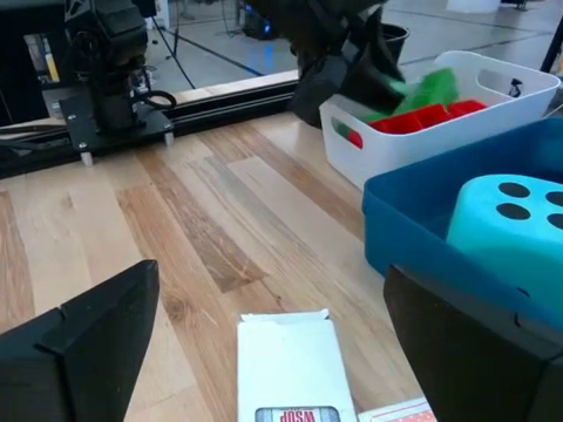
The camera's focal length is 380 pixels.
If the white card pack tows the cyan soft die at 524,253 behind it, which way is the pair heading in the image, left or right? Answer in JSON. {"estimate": "left"}
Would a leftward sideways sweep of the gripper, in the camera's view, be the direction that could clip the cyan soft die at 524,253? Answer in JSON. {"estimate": "no"}
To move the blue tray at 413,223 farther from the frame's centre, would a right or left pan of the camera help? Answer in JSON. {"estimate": "left"}
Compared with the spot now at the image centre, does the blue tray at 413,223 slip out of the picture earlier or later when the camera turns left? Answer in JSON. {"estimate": "earlier"}
